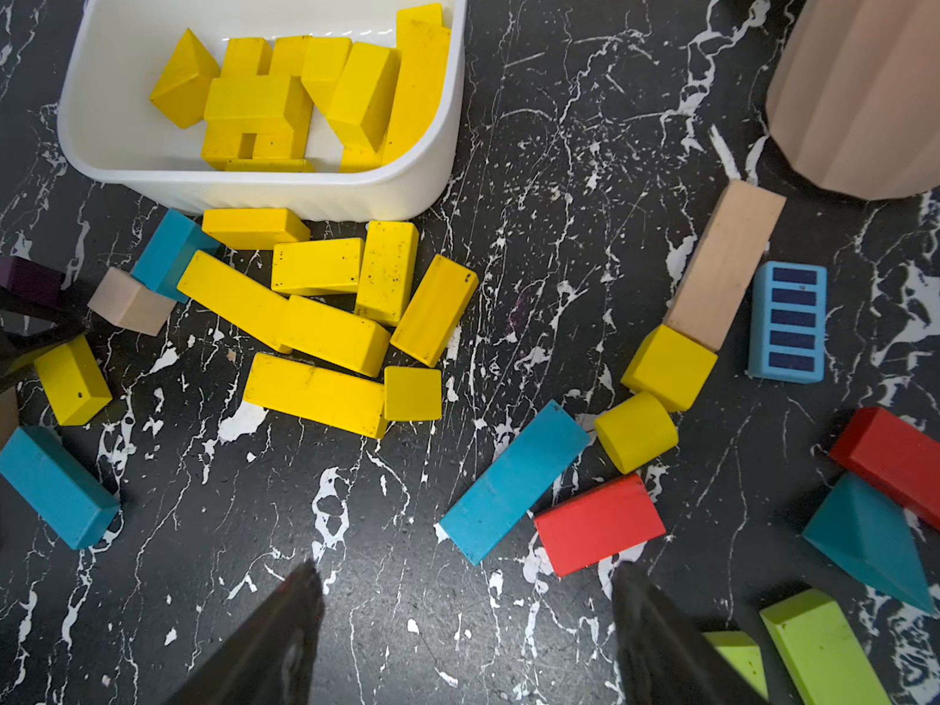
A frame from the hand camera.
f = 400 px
Prompt: If a crop box centered on the yellow cube @ (670, 368) were slid until it was centered on the yellow bar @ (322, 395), would it slide right or left?
A: right B: left
Response: B

Prompt: Suppose each object is pasted where the other one was. Is the yellow bar now to the left or right of the yellow cube @ (670, 368)?
A: left B: right
Response: B

